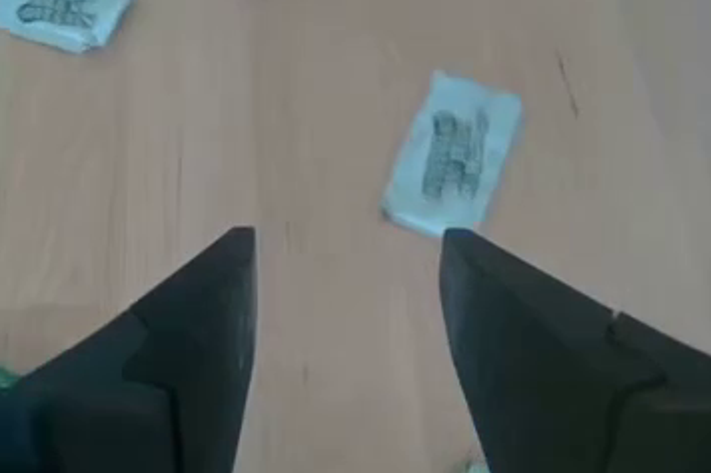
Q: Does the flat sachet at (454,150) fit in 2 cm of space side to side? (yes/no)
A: No.
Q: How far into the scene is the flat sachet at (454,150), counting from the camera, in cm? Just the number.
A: 22.6
